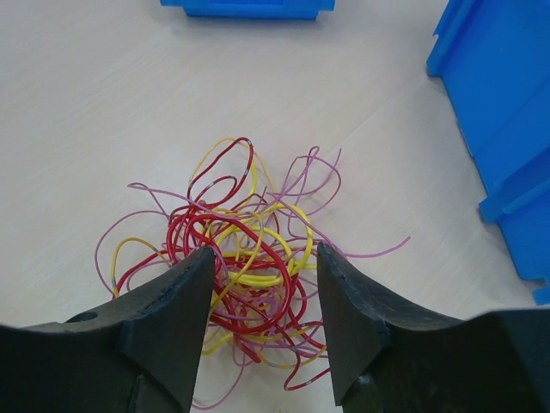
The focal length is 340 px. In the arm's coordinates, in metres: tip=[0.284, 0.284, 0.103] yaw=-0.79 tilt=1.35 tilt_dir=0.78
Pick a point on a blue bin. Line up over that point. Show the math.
Blue bin: pixel (490, 56)
Spot straight below the gripper: (269, 295)
Error right in the picture ≈ 0.148 m
Error up in the picture ≈ 0.139 m
Picture right, in the arm's axes = (cos(yaw), sin(yaw)) = (cos(-0.79), sin(-0.79)) = (0.704, -0.710)
Picture up, in the arm's axes = (-sin(yaw), cos(yaw)) = (0.710, 0.704)
Move = error right · picture right + error up · picture up = 0.148 · (0.704, -0.710) + 0.139 · (0.710, 0.704) = (0.203, -0.007) m
New position = tip + move = (0.284, 0.284) + (0.203, -0.007) = (0.487, 0.277) m
Length of the move = √(0.203² + (-0.007)²) = 0.203 m
Lined up already (within 0.02 m)? 0.203 ≥ 0.02, so no
